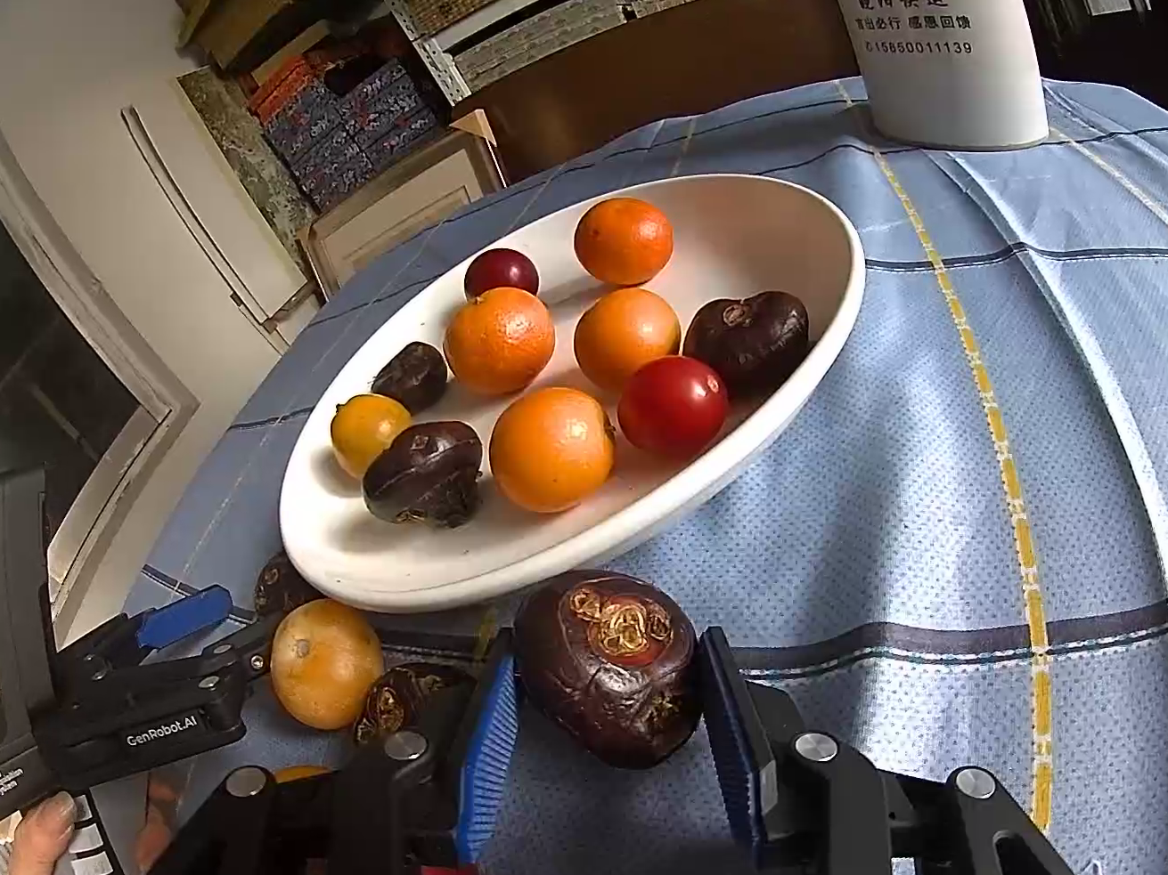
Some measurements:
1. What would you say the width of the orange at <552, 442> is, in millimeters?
Approx. 36 mm
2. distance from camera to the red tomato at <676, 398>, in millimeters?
Approx. 144 mm
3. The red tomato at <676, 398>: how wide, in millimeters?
Approx. 29 mm
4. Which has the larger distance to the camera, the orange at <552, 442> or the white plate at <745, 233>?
The white plate
